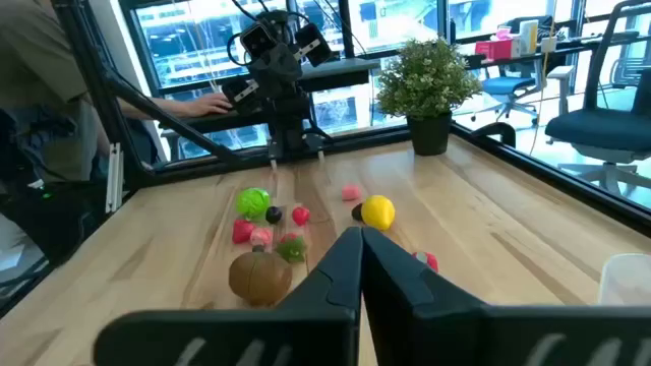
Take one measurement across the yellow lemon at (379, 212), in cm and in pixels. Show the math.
True size: about 4.4 cm
Endpoints: (362, 205), (394, 218)
Apparent size = sqrt((394 - 362)^2 + (218 - 205)^2) = 35 px
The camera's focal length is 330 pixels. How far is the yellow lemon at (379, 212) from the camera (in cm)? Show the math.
Depth = focal length * true size / apparent size = 330 * 4.4 / 35 = 41.5 cm
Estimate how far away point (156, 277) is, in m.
0.409
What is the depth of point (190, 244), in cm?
46.9
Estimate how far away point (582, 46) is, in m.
2.512
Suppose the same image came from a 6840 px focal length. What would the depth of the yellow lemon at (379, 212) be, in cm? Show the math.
Depth = focal length * true size / apparent size = 6840 * 4.4 / 35 = 859.9 cm
